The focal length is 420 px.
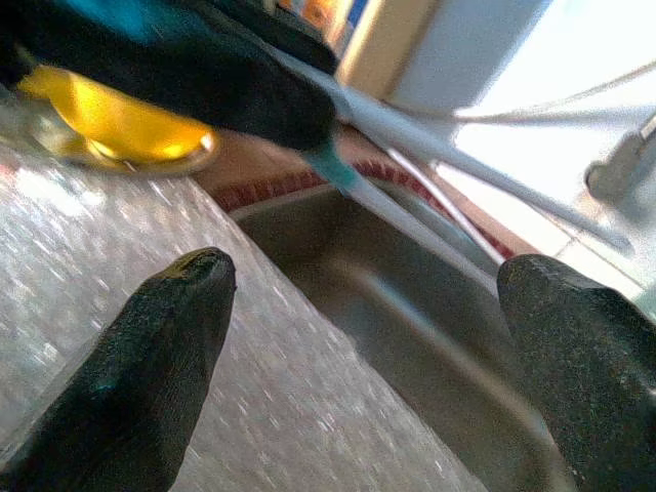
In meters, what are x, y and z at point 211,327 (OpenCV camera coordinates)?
(-0.024, 0.019, 0.085)

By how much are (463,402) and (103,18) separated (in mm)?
500

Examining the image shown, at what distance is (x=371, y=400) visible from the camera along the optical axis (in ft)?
0.60

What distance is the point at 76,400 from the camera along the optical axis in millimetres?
55

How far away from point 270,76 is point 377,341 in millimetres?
434

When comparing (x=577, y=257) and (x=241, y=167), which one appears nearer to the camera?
(x=241, y=167)

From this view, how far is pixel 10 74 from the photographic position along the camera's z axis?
0.10 meters

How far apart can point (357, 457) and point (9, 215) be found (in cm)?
18.3

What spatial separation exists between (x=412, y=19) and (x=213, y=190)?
314mm

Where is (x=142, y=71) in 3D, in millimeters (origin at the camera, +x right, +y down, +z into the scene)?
(-43, -38, 94)

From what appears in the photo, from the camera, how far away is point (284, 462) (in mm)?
145

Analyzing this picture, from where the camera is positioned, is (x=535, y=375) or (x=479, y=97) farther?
(x=479, y=97)

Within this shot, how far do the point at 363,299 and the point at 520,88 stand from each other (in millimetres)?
323

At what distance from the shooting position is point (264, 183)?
1.157 ft

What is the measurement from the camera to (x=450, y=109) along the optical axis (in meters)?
0.54

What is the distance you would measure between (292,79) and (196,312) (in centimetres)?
5.9

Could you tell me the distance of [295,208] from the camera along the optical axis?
1.303ft

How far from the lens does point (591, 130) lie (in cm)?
46.2

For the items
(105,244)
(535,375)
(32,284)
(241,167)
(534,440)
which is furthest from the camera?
(534,440)

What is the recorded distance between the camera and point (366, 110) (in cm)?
11.1

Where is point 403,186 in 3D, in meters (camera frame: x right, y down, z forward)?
(0.093, -0.063, 0.504)

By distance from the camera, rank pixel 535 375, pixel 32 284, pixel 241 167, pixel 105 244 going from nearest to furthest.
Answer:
pixel 535 375 < pixel 32 284 < pixel 105 244 < pixel 241 167

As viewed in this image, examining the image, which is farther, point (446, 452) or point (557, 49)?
point (557, 49)
